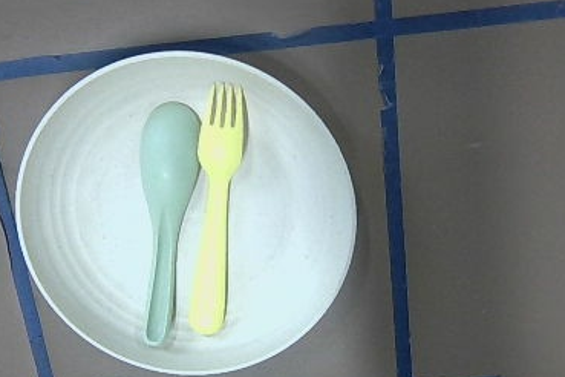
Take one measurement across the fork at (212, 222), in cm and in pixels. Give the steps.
True span ≈ 15.7 cm
Edges: (199, 332), (229, 84)
Span in the image = sqrt((229 - 199)^2 + (332 - 84)^2) = 250 px
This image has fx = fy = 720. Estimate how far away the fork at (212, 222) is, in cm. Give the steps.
Distance = focal length * true span / span in the image = 720 * 15.7 / 250 = 45.2 cm
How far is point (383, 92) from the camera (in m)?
0.423
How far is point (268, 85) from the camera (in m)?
0.401
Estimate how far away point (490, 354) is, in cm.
47.7
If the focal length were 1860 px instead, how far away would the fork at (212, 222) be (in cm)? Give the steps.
Distance = focal length * true span / span in the image = 1860 * 15.7 / 250 = 116.8 cm
